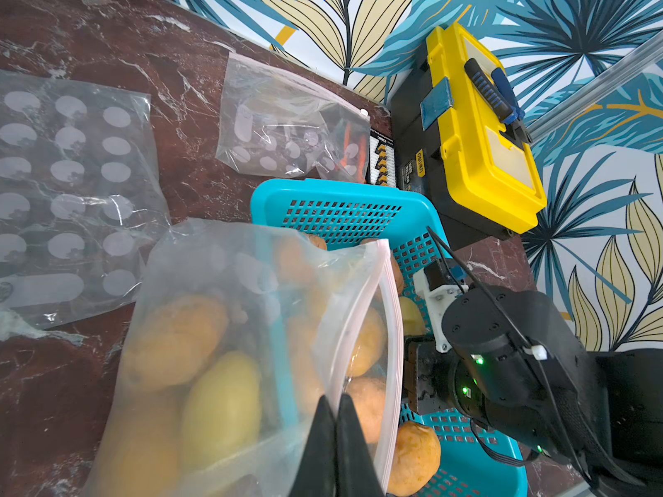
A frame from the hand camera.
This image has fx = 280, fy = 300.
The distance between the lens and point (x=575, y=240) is 66 cm.
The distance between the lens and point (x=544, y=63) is 61 cm.
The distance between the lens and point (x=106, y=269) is 27 cm.
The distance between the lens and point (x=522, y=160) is 43 cm.
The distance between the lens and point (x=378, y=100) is 65 cm.
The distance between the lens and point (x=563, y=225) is 68 cm.
